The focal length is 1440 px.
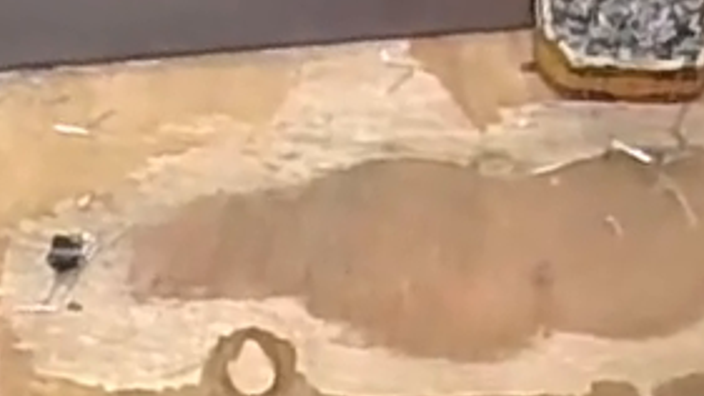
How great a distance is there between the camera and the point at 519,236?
0.454m

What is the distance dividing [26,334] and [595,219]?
0.178 meters

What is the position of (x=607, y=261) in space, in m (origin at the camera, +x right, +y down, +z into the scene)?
(0.080, 0.020, 0.446)

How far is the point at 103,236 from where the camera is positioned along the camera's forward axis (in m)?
0.451

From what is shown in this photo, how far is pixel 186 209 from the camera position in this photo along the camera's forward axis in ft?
1.502

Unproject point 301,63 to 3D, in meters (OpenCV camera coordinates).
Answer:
(-0.017, -0.046, 0.494)

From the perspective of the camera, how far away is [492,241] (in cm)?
45.3

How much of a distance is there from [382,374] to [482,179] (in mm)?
79

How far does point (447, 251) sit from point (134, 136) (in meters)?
0.110

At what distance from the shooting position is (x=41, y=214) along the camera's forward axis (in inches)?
17.94

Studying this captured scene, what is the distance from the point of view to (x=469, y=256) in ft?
1.479

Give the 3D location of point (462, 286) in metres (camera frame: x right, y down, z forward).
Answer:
(0.034, 0.027, 0.444)

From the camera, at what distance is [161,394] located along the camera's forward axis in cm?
41.8

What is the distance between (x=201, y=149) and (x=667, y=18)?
16.4cm

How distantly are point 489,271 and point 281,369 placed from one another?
73mm

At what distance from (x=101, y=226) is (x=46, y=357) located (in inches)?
1.86

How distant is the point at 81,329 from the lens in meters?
0.432

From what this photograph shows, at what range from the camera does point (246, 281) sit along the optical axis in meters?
0.445
